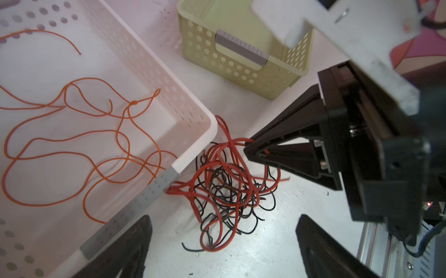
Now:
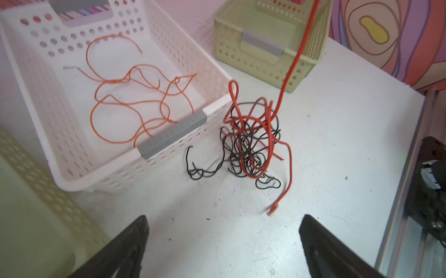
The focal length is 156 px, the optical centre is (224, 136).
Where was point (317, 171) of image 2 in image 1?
[301, 191]
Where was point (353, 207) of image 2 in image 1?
[334, 225]
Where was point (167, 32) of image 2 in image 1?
[113, 30]
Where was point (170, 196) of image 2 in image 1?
hidden
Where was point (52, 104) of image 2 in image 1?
out of view
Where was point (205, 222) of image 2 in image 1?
[188, 277]
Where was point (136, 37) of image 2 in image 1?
[68, 30]
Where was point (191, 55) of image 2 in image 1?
[151, 69]
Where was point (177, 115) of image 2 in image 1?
[139, 146]
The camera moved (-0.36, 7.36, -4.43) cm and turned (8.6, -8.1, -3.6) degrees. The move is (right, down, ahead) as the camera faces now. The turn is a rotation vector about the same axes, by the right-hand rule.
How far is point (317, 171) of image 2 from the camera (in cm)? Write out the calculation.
In image 1: (301, 191)
Lens distortion: small
Without the rotation = (301, 191) rotated by (-8.6, 8.1, 3.6) degrees = (333, 232)
Shift in y = 232 - 171 = 61 px
Pixels from centre = 232 - 136 = 96 px
Depth = (focal length * move down - pixels from centre * move ahead) / shift = (156 * 7.36 - 96 * (-4.43)) / 61 = (1148.16 - (-425.28)) / 61 = 1573.44 / 61 = 25.8 cm
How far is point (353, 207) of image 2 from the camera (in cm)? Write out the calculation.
In image 1: (334, 225)
Lens distortion: small, but non-square pixels can throw off triangulation
Depth by eye ~ 24.3 cm
